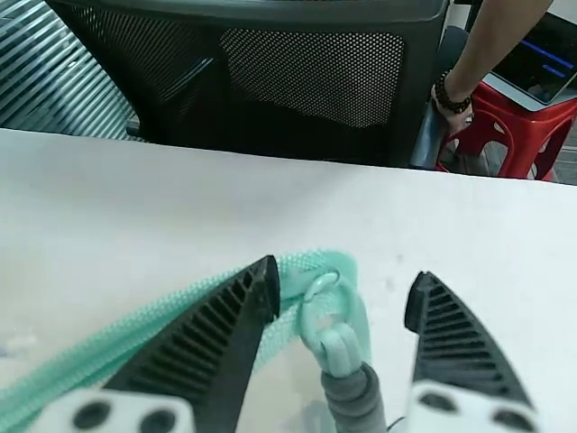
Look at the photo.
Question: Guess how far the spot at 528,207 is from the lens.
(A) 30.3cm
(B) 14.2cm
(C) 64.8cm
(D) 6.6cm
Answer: (A) 30.3cm

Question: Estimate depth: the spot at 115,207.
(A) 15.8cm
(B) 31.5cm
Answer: (B) 31.5cm

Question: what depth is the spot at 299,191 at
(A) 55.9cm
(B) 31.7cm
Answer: (B) 31.7cm

